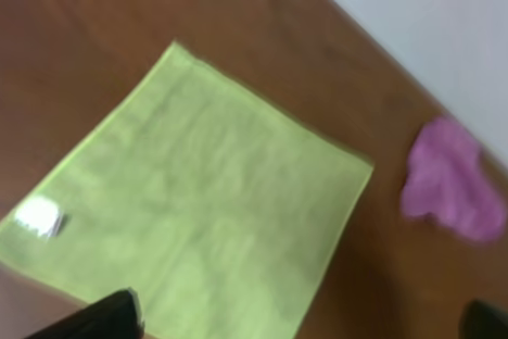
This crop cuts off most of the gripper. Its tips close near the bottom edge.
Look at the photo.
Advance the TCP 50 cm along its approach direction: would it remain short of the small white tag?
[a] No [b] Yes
[a]
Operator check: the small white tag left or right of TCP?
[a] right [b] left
[b]
